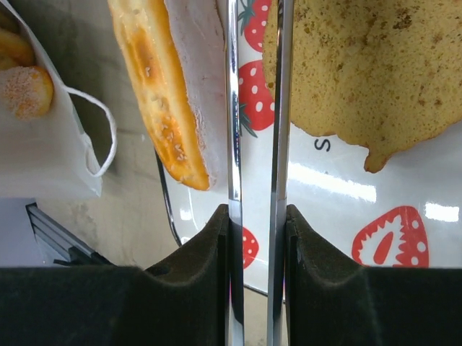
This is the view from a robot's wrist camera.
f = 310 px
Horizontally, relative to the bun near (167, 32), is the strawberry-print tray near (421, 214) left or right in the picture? right
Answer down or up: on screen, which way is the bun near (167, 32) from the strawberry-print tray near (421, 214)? up
